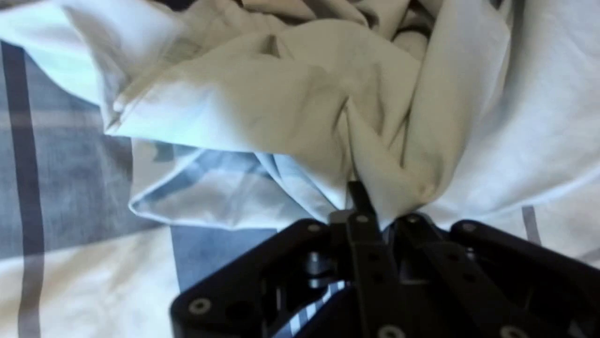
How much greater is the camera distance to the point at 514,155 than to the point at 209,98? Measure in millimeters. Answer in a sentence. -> Relative to the point at 209,98, the point at 514,155 is further back by 40 millimeters.
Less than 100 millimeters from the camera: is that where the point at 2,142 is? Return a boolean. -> false
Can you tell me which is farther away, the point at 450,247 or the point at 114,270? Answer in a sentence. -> Of the two, the point at 450,247 and the point at 114,270, the farther is the point at 114,270.
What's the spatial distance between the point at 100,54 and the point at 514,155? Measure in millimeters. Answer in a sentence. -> The real-world distance between the point at 100,54 and the point at 514,155 is approximately 235 millimeters.
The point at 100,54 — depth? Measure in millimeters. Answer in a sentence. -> The range from the camera to the point at 100,54 is 175 millimeters.
